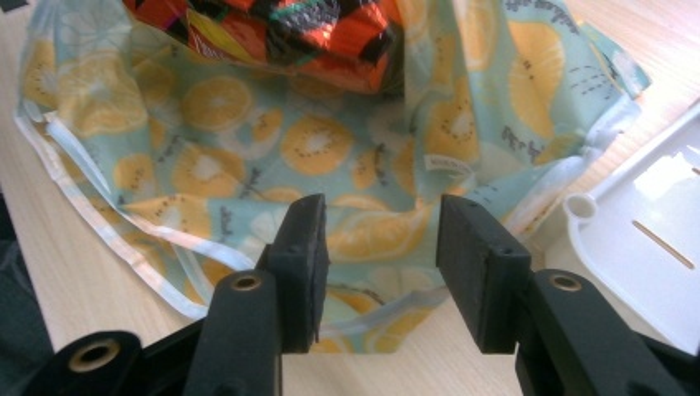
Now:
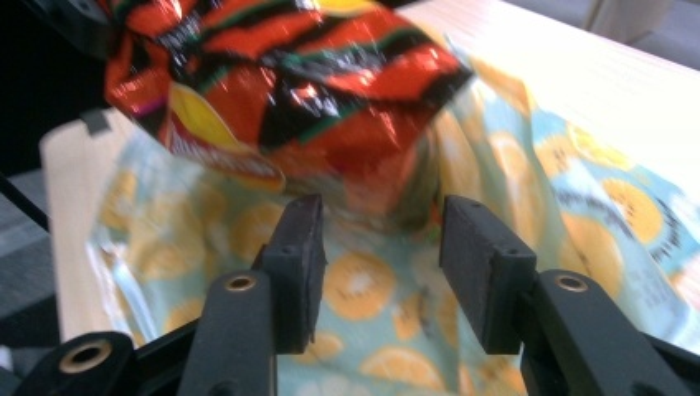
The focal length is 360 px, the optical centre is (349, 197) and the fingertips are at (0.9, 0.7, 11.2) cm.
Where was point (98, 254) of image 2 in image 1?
[29, 125]
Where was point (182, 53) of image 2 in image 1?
out of view
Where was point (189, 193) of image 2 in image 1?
[118, 50]
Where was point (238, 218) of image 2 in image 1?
[189, 92]
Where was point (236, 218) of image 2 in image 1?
[187, 92]
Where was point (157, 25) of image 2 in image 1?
out of view
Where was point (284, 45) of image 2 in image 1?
out of view
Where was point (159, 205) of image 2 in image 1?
[85, 62]
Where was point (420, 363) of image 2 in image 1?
[376, 206]
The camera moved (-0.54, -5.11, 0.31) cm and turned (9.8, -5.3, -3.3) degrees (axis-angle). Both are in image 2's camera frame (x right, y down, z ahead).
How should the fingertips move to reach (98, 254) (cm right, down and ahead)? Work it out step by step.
Same point in image 1: (29, 125)
Lens distortion: small
With the camera's turn undone = (29, 125) rotated by (-9.8, 5.3, 3.3) degrees = (93, 175)
Parallax in y = 175 - 254 = -79 px
Pixels from centre = 175 - 197 = -22 px
Depth = (focal length * move down - pixels from centre * move ahead) / parallax = (360 * (-5.11) - (-22) * 0.31) / (-79) = (-1839.6 - (-6.82)) / (-79) = -1832.78 / (-79) = 23.2 cm
Right of the camera = (x - centre x) * depth / focal length = (98 - 349) * 23.2 / 360 = -16.2 cm
Down from the camera = (y - centre y) * depth / focal length = (254 - 197) * 23.2 / 360 = 3.7 cm
From the fingertips = (right, down, depth) - fingertips = (-16.2, 3.7, 23.2) - (0.9, 0.7, 11.2) = (-17.1, 3.0, 12.0) cm
Would closing now pinch that exact spot? no
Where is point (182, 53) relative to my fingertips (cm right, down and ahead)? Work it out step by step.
Same point in image 1: out of view, so can't triangulate
Estimated depth: about 10.3 cm
Right of the camera = (x - centre x) * depth / focal length = (182 - 349) * 10.3 / 360 = -4.8 cm
Down from the camera = (y - centre y) * depth / focal length = (53 - 197) * 10.3 / 360 = -4.1 cm
From the fingertips = (right, down, depth) - fingertips = (-4.8, -4.1, 10.3) - (0.9, 0.7, 11.2) = (-5.7, -4.8, -0.9) cm
Would closing now pinch that exact spot? no
